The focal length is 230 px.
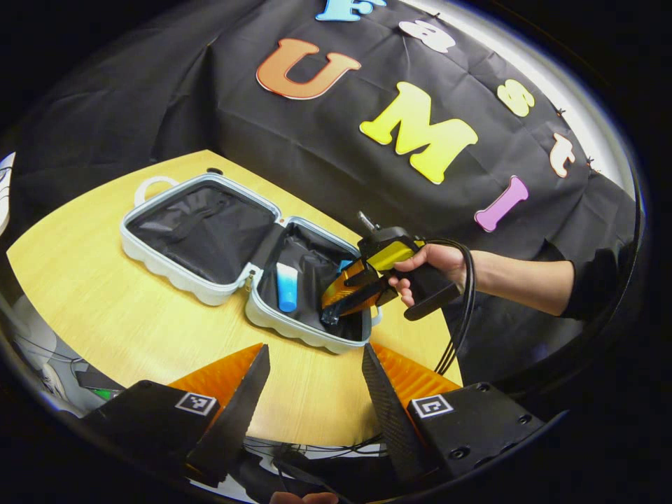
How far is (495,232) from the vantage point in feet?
2.470

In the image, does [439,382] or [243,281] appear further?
[243,281]

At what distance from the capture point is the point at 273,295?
0.356 metres

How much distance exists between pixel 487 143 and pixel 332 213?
666 mm

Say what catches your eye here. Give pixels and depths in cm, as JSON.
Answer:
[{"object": "white-and-blue tube", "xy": [286, 287], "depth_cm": 36.9}, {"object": "light grey suitcase", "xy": [194, 284], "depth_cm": 25.3}]

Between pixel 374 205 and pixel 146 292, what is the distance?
2.327 feet

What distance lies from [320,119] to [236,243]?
529mm

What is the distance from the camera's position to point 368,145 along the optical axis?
24.77 inches

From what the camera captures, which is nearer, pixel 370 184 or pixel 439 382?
pixel 439 382

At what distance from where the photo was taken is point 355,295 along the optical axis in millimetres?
344

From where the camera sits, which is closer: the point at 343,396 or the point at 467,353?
the point at 343,396

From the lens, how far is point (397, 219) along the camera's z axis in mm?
777

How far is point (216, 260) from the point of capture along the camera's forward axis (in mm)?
297

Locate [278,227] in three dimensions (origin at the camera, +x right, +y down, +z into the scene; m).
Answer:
(-0.112, -0.054, 0.422)

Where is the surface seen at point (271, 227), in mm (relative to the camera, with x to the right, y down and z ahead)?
(-124, -55, 418)

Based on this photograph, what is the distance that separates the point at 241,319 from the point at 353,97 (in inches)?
28.91

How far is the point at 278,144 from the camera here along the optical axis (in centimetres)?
64.1

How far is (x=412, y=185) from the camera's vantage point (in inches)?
27.37
